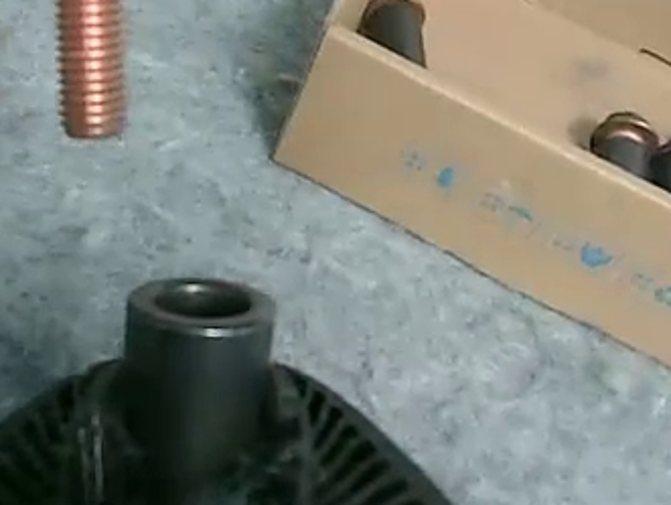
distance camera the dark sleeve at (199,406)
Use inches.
Approximately 4.3 in.
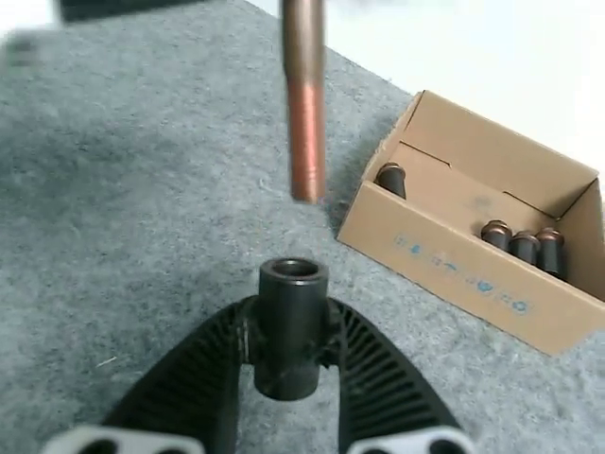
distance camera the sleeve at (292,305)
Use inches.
Approximately 4.2 in.
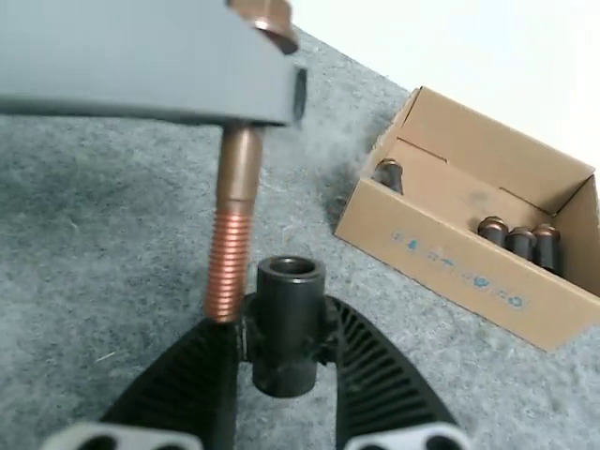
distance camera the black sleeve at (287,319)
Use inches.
Approximately 4.0 in.
